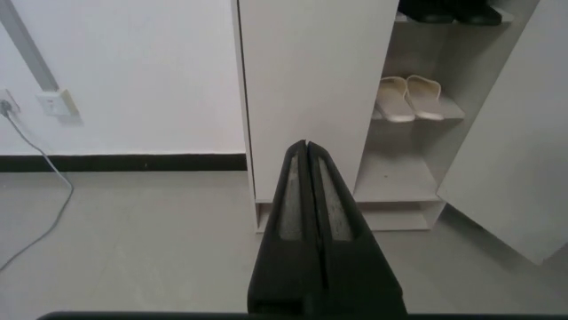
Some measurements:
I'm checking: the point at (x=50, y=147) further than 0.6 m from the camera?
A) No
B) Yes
B) Yes
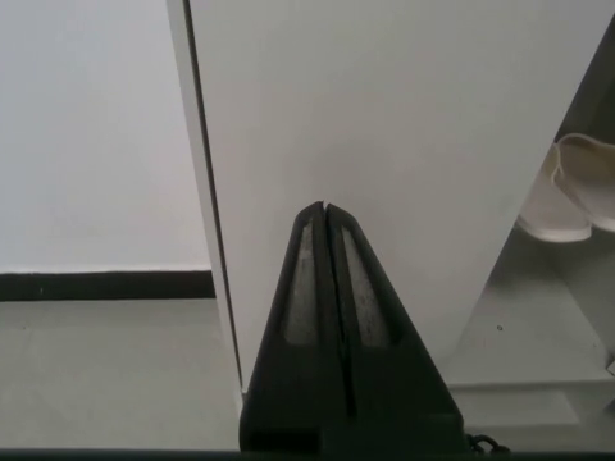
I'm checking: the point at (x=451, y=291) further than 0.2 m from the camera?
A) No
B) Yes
B) Yes
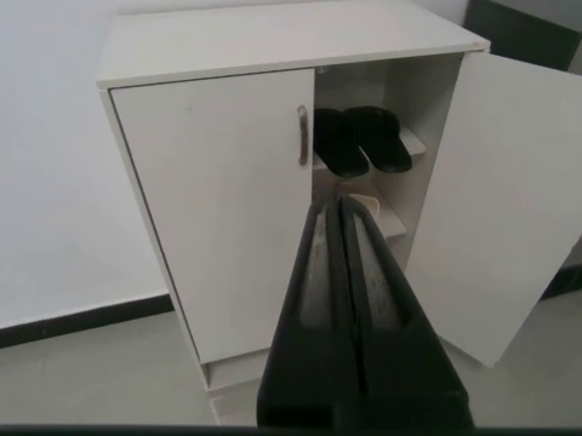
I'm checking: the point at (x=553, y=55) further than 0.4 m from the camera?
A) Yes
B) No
A) Yes
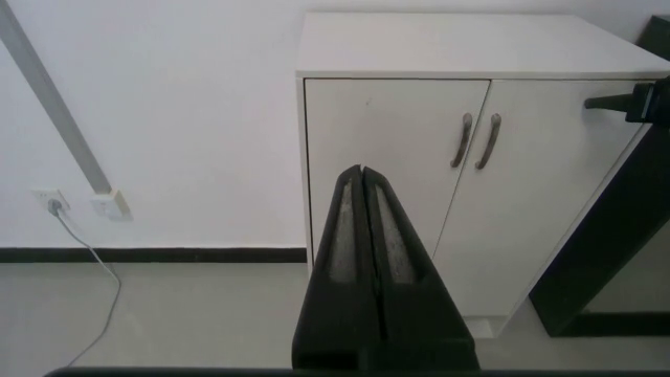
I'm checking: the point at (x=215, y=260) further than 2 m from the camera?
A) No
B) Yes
A) No
